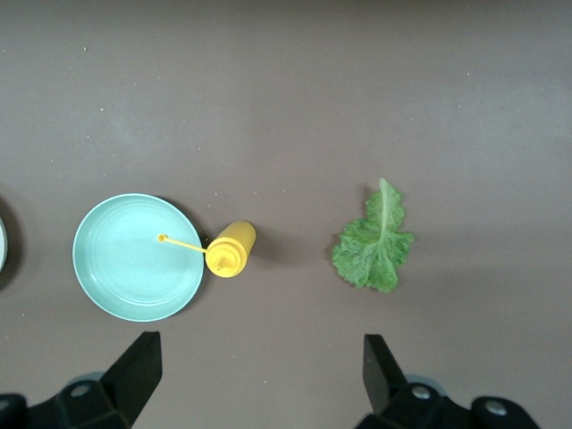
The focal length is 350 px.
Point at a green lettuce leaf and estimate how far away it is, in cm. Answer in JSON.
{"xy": [375, 245], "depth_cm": 51.6}
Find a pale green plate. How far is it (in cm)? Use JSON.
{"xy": [134, 258], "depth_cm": 53.8}
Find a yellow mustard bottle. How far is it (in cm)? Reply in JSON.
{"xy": [230, 248], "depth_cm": 38.9}
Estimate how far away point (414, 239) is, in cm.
53.7
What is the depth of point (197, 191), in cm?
52.8
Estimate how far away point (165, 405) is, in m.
0.577
